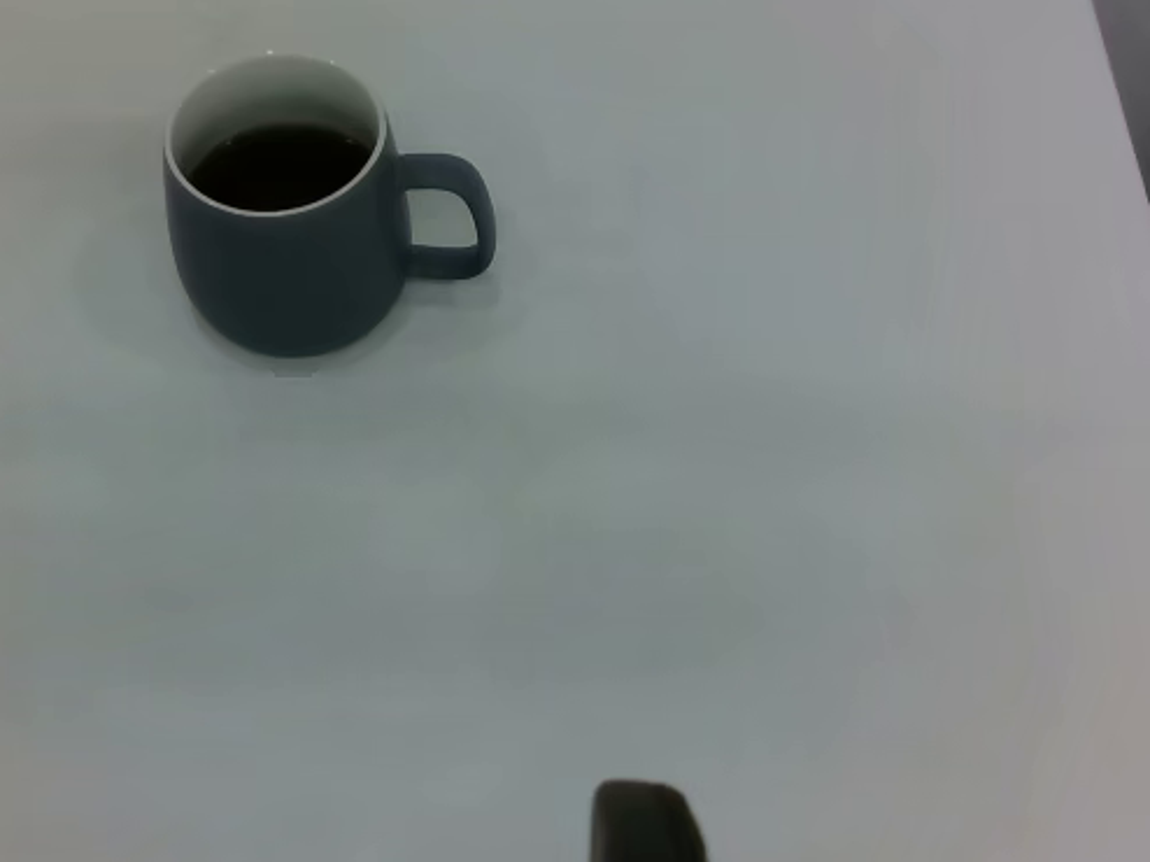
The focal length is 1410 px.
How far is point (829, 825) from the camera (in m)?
0.470
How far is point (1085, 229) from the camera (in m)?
0.589
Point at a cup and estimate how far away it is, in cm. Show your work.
Position in the image: (299, 280)
Edges: (240, 63), (381, 321)
Size in pixels = sqrt((381 - 240)^2 + (321 - 63)^2) = 294 px
Real size ≈ 11.1 cm
Distance from the camera = focal length * real size / size in pixels = 1410 * 11.1 / 294 = 53.2 cm
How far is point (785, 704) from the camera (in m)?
0.490
